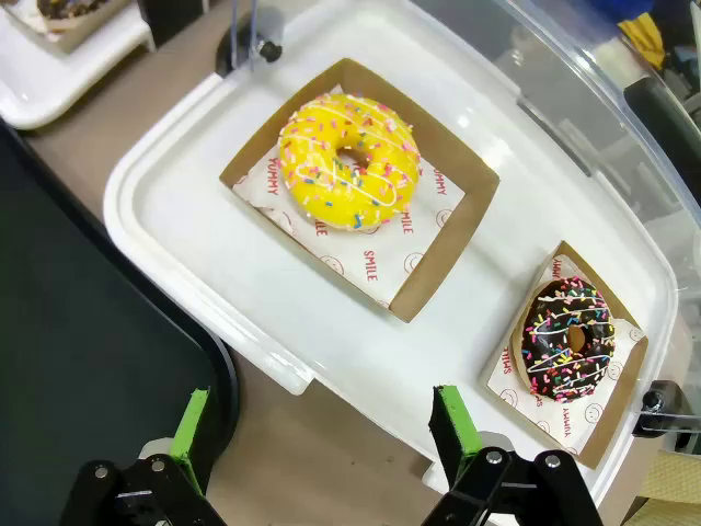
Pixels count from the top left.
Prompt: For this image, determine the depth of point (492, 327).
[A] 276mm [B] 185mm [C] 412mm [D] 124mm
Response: A

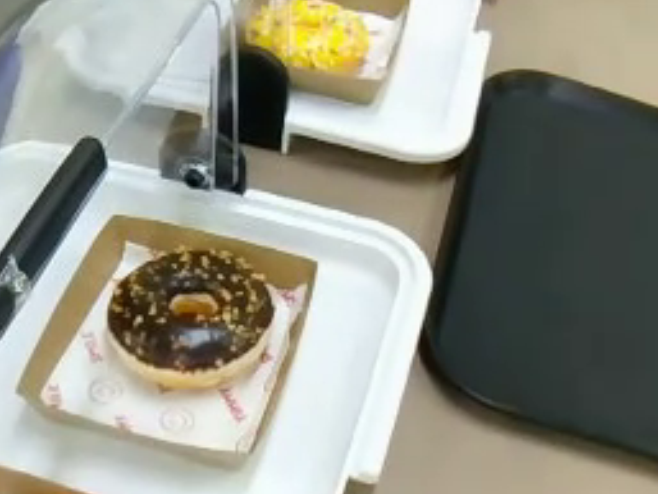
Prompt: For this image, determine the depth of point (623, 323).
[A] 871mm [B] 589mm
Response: B

